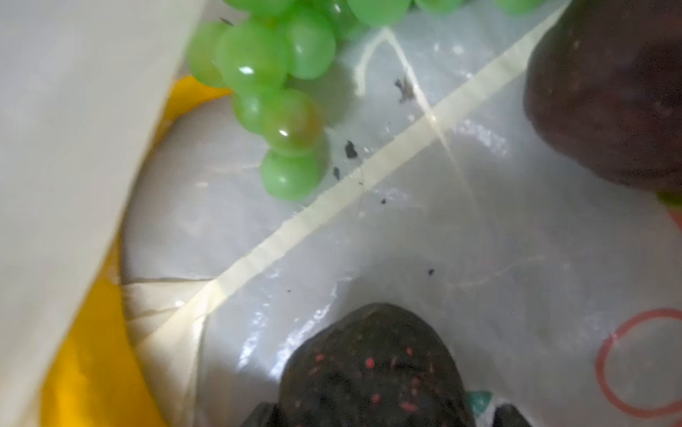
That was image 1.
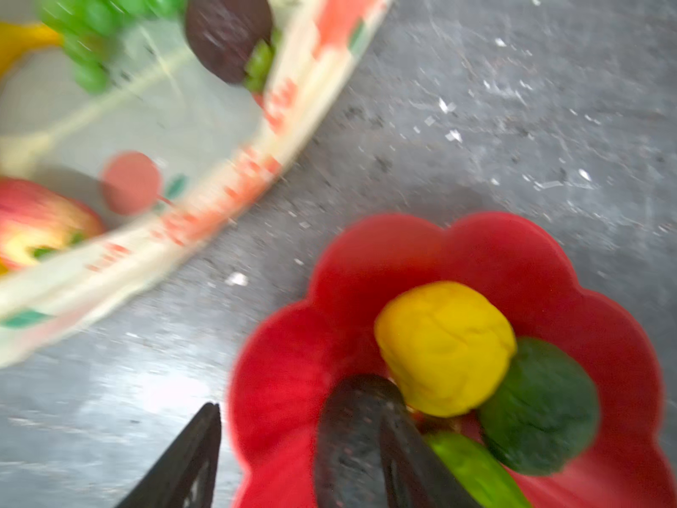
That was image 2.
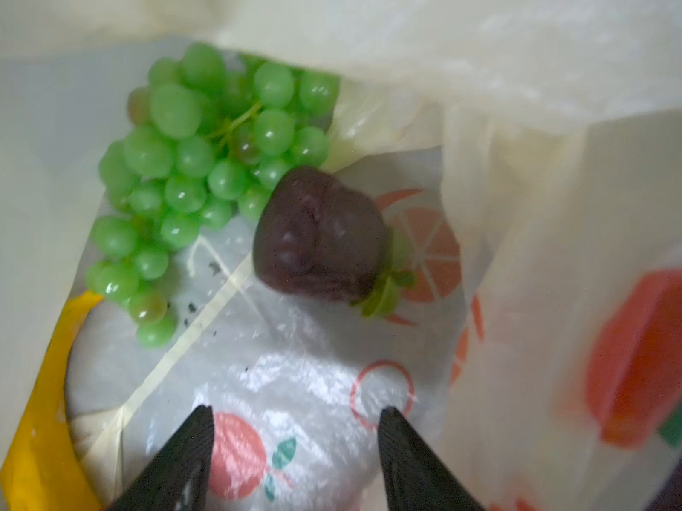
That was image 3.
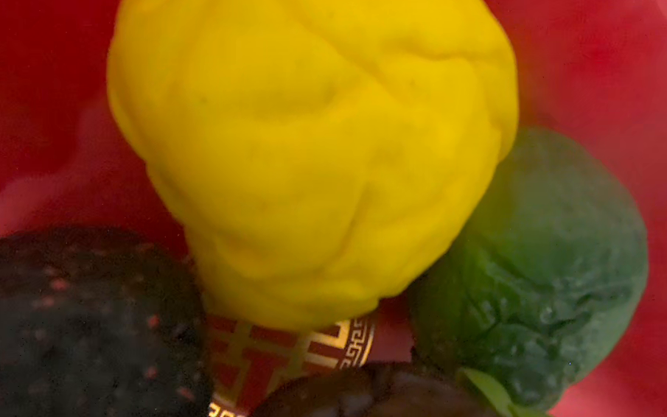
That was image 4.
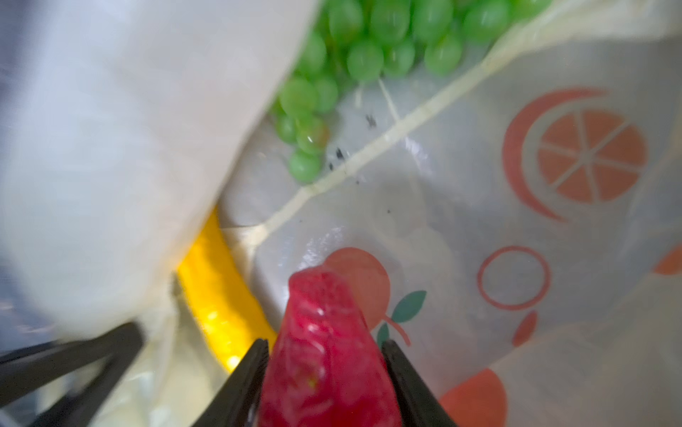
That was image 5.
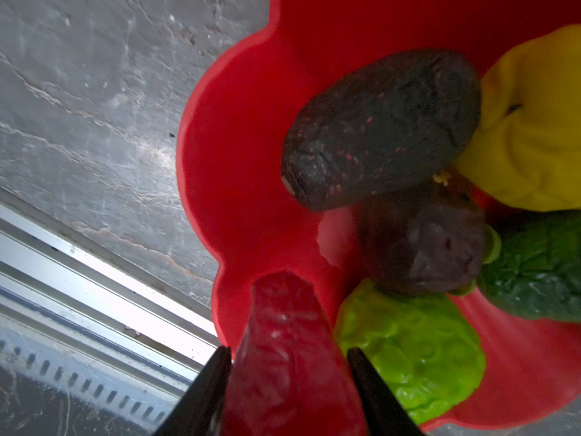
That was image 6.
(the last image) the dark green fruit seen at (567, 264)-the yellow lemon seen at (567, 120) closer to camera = yellow lemon
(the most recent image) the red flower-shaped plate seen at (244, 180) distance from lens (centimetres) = 12.0
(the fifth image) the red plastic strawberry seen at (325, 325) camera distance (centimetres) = 7.2
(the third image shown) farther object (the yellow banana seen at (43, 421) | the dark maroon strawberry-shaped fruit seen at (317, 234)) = yellow banana
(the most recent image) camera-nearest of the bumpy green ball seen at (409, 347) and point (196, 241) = bumpy green ball seen at (409, 347)
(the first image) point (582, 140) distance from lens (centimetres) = 7.4
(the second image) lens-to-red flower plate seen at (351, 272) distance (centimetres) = 17.3
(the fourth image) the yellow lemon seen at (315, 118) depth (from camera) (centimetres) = 6.7
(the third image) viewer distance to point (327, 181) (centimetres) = 10.9
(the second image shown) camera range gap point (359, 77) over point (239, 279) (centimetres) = 3.5
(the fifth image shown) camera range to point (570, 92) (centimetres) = 12.7
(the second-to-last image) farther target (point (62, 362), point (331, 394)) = point (62, 362)
